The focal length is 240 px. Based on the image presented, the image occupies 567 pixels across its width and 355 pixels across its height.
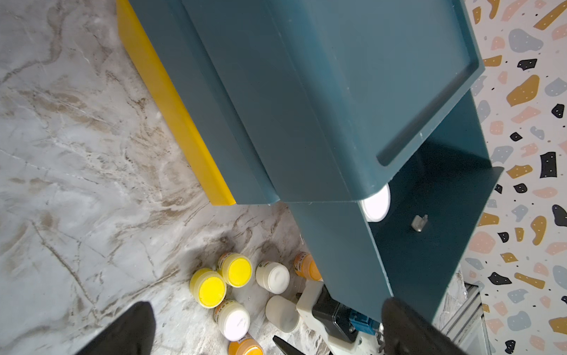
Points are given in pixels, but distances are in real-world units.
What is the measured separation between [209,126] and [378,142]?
0.128 meters

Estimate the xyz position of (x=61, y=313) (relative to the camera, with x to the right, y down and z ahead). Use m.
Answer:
(-0.205, 0.116, 0.201)

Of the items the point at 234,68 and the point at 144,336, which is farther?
the point at 234,68

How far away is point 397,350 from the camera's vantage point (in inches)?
3.41

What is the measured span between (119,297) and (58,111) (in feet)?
0.597

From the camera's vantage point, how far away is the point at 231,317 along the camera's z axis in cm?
26.2

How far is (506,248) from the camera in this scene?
2.056 ft

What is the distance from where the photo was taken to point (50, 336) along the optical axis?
196mm

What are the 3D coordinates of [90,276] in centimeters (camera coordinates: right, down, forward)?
(-18.9, 9.0, 21.6)

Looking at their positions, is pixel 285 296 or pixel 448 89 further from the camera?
pixel 285 296

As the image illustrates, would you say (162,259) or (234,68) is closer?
(234,68)

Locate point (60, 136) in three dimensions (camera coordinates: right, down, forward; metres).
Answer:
(-0.216, -0.037, 0.213)

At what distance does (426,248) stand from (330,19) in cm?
16.1

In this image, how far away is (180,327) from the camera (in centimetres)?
25.7

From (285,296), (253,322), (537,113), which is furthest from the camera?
(537,113)

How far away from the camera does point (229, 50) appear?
0.407 ft

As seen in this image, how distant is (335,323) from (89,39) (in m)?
0.350

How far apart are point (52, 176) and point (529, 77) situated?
834 millimetres

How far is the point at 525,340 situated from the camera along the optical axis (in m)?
0.635

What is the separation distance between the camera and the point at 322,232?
15.1 cm

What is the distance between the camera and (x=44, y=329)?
194 millimetres

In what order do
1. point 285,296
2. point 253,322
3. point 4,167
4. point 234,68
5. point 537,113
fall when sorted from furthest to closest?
point 537,113
point 285,296
point 253,322
point 4,167
point 234,68

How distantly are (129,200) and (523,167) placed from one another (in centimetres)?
78.4
